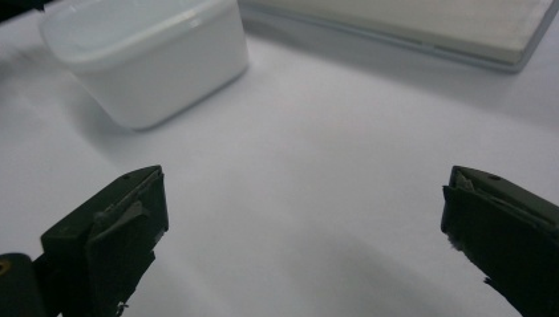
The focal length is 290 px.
At which pixel can you see any container, and how far away, in mm? (Use "missing" if it's out of view.)
Answer:
<144, 60>, 176 mm
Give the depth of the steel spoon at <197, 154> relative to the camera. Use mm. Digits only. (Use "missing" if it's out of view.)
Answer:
missing
Where along the depth axis is the spot at pixel <158, 158>, counting from the camera, in mm? Digits only.
Answer:
189
Depth estimate for the spot at pixel <498, 279>, please. Use mm. Digits only.
Answer:
69
